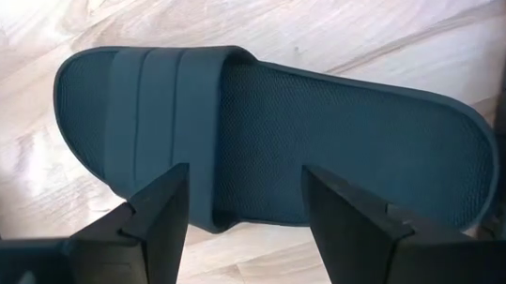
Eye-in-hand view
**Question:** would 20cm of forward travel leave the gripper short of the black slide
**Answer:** No.

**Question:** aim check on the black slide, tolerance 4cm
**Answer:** Yes.

